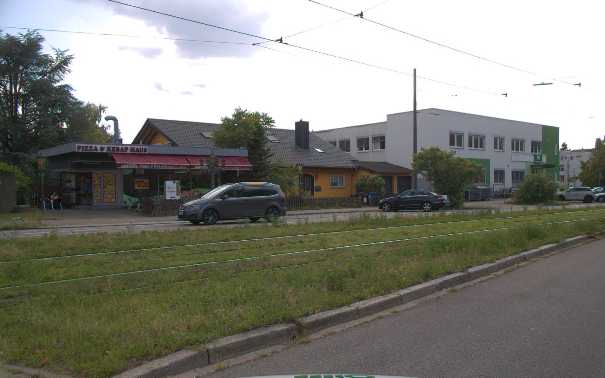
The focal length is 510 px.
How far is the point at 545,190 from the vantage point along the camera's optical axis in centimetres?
4535

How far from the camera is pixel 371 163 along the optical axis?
52.2 metres

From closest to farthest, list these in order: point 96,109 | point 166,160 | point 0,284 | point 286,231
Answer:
point 0,284, point 286,231, point 166,160, point 96,109

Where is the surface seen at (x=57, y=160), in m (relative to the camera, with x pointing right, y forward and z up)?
(-18.39, 37.40, 1.78)

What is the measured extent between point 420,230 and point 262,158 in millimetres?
23179

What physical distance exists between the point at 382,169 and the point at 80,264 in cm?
4003

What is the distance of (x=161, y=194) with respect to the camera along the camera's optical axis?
3565 cm

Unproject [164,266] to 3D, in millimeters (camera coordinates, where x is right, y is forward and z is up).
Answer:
(-2743, 9726, -1459)

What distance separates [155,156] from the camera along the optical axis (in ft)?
109

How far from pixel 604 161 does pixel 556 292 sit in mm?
76696

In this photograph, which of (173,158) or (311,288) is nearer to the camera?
(311,288)

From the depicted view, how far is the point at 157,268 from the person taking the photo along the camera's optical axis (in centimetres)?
944

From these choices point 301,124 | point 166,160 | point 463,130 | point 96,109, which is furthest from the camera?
point 96,109

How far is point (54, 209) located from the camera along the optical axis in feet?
106

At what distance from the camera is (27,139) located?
177 ft

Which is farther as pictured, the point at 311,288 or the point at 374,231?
the point at 374,231

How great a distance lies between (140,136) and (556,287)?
44.5m

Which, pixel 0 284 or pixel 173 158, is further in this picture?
pixel 173 158

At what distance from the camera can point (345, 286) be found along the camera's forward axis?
22.9ft

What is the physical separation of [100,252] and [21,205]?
22945 mm

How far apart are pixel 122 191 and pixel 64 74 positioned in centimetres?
3185

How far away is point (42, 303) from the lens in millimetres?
6401

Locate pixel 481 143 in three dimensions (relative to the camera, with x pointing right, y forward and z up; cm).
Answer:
(2095, 6140, 484)
